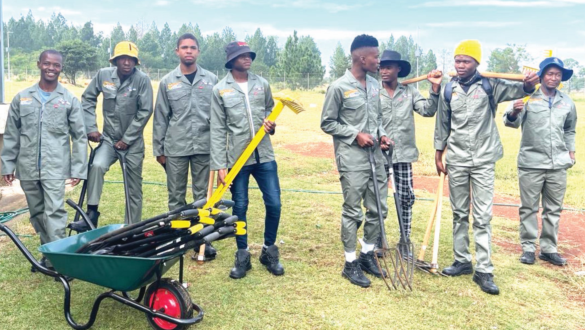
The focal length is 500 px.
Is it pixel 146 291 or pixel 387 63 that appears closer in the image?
pixel 146 291

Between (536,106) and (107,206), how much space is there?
17.1ft

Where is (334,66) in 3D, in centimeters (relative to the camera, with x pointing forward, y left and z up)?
(6319, -527, 1247)

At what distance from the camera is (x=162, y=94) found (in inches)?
185

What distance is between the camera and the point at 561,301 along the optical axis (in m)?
4.00

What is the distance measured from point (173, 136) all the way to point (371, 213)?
6.52ft

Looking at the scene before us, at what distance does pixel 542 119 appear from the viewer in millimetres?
4907

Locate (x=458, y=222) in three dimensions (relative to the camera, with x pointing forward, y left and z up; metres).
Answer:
(4.45, -1.49, -0.51)

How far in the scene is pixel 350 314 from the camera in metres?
3.61

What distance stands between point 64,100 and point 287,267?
245 cm

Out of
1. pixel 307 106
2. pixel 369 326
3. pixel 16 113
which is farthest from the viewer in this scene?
pixel 307 106

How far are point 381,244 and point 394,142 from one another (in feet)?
3.43

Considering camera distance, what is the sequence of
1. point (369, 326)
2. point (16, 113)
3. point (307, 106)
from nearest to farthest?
point (369, 326)
point (16, 113)
point (307, 106)

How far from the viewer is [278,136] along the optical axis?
48.6 feet

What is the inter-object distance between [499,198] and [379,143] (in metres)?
4.52

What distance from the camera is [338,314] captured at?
3.61 metres

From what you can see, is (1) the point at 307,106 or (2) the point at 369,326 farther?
(1) the point at 307,106

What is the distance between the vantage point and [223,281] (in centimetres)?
418

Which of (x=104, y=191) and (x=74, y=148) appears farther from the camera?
(x=104, y=191)

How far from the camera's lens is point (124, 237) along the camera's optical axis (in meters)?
3.27

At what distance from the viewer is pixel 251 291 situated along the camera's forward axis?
3.98 meters

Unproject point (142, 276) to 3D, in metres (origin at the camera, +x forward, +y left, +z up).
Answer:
(3.05, 0.93, -0.69)

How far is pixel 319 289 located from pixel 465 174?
5.35ft
